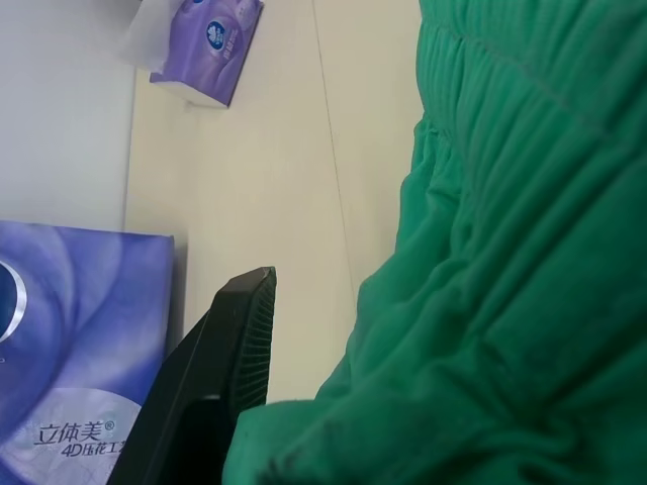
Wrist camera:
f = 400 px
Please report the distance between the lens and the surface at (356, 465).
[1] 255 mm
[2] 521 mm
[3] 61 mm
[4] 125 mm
3
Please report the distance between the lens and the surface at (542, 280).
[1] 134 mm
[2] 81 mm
2
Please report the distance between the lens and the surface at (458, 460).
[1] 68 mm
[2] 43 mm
1
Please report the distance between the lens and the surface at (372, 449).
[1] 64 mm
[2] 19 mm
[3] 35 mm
1
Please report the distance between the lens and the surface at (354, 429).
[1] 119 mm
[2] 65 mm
2
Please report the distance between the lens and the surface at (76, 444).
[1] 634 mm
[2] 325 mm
2
